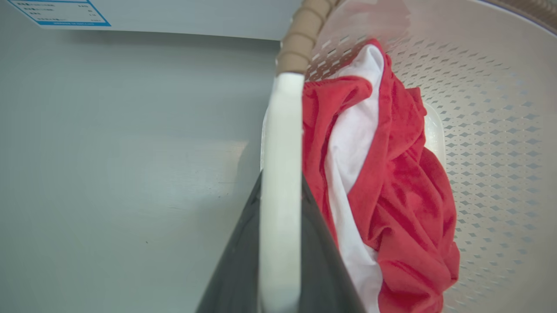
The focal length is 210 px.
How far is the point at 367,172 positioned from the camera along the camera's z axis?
0.468ft

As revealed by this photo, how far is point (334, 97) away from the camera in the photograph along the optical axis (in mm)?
128

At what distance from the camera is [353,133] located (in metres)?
0.140

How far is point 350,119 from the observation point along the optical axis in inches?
5.49

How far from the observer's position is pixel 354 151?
0.140m

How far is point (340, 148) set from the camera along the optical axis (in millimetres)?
135

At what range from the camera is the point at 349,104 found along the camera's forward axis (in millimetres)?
136
